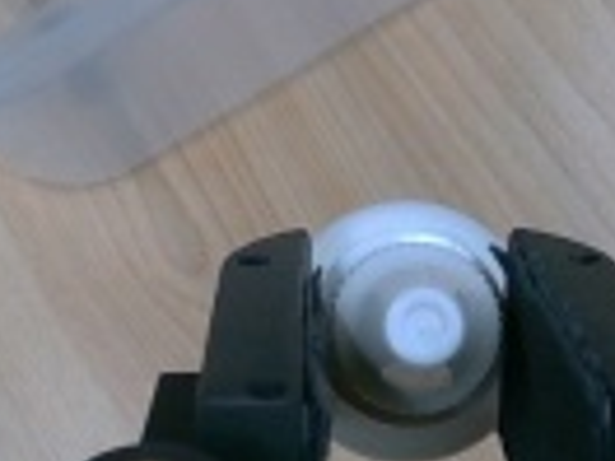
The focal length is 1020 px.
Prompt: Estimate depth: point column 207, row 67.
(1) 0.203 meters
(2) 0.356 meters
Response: 1

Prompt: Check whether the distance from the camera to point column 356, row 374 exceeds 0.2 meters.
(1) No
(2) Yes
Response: 1

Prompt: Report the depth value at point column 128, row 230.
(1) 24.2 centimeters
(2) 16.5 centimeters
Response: 1

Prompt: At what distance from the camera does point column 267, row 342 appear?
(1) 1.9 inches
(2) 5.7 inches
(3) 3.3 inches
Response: 3

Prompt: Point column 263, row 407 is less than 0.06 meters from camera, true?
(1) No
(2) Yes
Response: 1

